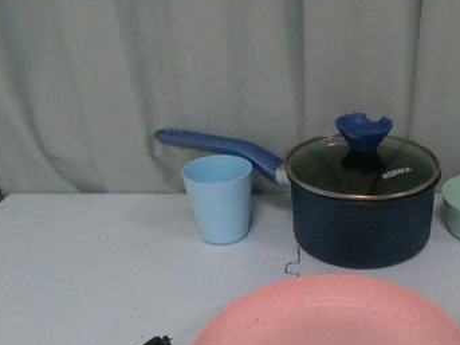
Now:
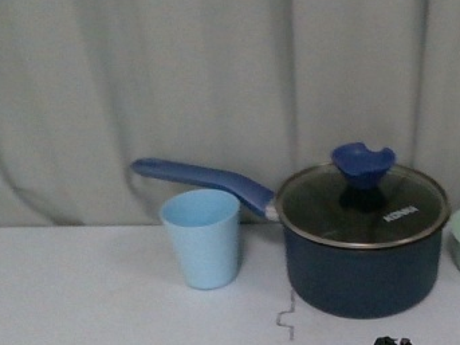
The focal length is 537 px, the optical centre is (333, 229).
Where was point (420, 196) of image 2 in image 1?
[414, 160]
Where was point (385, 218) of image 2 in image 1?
[383, 175]
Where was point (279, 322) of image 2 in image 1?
[286, 271]
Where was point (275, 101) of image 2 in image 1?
[285, 77]
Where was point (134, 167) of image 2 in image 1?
[157, 135]
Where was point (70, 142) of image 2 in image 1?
[100, 112]
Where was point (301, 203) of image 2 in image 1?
[307, 165]
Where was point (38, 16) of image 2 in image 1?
out of view
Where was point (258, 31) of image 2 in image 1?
[272, 13]
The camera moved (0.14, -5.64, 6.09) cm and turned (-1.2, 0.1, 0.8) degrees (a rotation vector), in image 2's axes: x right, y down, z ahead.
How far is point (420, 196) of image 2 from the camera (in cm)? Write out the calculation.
Match in image 1: (414, 160)
Lens distortion: small
Without the rotation = (414, 160) rotated by (1.2, -0.1, -0.8) degrees = (412, 147)
Shift in y = 147 − 196 = -49 px
Pixels from centre = 147 − 229 = -82 px
Depth = (focal length × move down − pixels from centre × move ahead) ÷ shift = (537 × (-5.64) − (-82) × 6.09) ÷ (-49) = (-3028.68 − (-499.38)) ÷ (-49) = -2529.3 ÷ (-49) = 51.6 cm
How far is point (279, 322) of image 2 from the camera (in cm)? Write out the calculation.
Match in image 1: (286, 271)
Lens distortion: small
Without the rotation = (286, 271) rotated by (1.2, -0.1, -0.8) degrees = (286, 260)
Shift in y = 260 − 322 = -62 px
Pixels from centre = 260 − 229 = 31 px
Depth = (focal length × move down − pixels from centre × move ahead) ÷ shift = (537 × (-5.64) − 31 × 6.09) ÷ (-62) = (-3028.68 − 188.79) ÷ (-62) = -3217.47 ÷ (-62) = 51.9 cm
